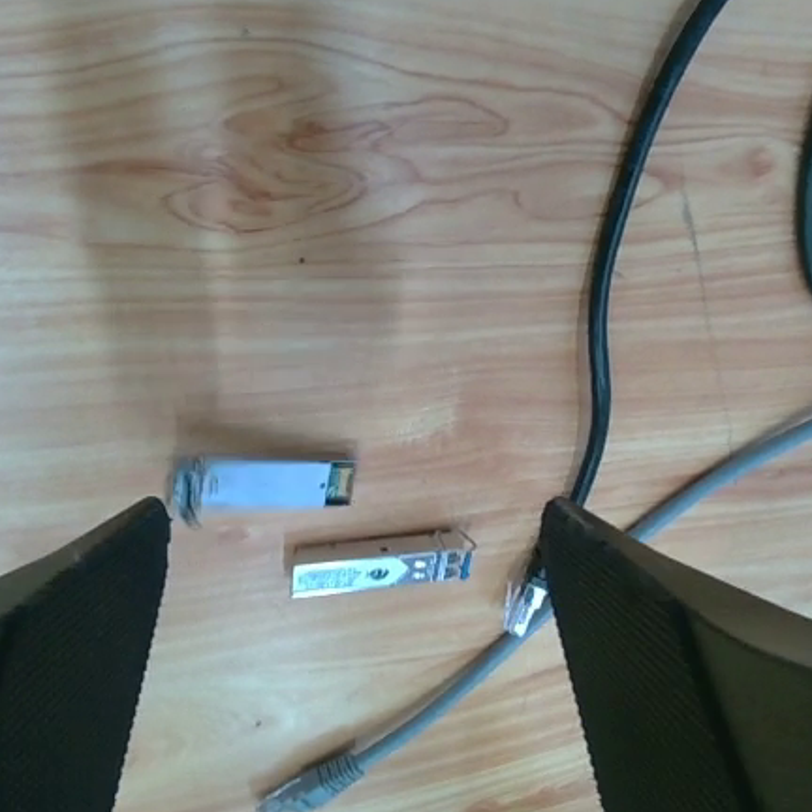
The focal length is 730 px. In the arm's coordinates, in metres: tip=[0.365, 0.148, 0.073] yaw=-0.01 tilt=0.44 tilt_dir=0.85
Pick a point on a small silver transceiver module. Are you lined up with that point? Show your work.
Small silver transceiver module: at (333, 568)
Going straight down, the gripper lands at: (295, 392)
Error right in the image: about 0.008 m
Error up in the image: about -0.059 m
Image right, in the arm's axes = (cos(yaw), sin(yaw)) = (cos(-0.01), sin(-0.01)) = (1.000, -0.010)
Image up, in the arm's axes = (-sin(yaw), cos(yaw)) = (0.010, 1.000)
Move = error right * image right + error up * image up = 0.008 * (1.000, -0.010) + (-0.059) * (0.010, 1.000) = (0.007, -0.059) m
Target = tip + move = (0.365, 0.148) + (0.007, -0.059) = (0.372, 0.089) m
Length of the move = sqrt(0.007^2 + (-0.059)^2) = 0.059 m
Lined up (within 0.02 m)? 0.059 >= 0.02, so no
